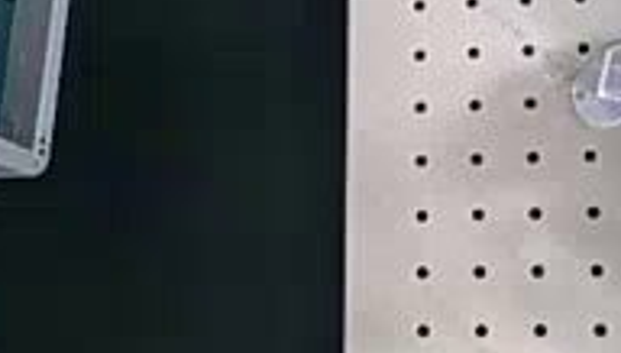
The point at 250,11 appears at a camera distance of four hundred forty-four millimetres.
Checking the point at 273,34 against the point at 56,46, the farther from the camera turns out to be the point at 273,34.
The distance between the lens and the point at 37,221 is four hundred fifty-seven millimetres.
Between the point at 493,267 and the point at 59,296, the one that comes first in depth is the point at 493,267.
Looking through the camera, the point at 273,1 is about four hundred forty-one millimetres away.
